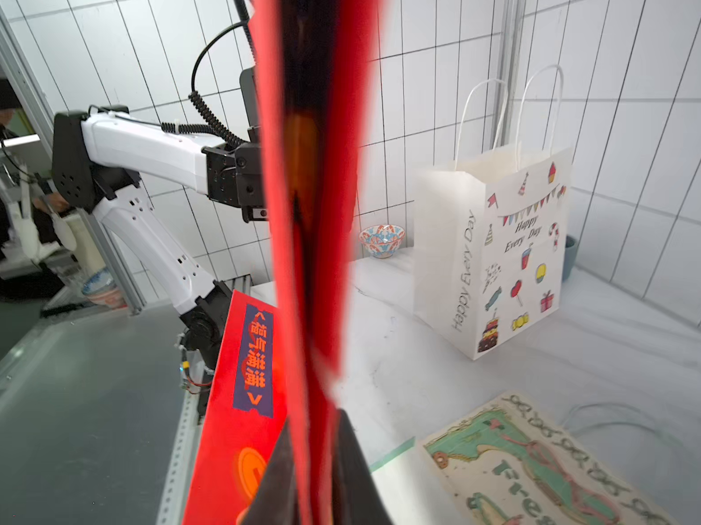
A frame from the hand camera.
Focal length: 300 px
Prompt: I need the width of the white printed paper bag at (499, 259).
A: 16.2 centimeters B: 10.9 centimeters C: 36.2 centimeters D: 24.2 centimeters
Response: D

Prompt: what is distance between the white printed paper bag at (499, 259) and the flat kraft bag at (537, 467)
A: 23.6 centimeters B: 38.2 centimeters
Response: A

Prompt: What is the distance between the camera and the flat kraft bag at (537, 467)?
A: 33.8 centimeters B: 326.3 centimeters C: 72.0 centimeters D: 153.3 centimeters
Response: A

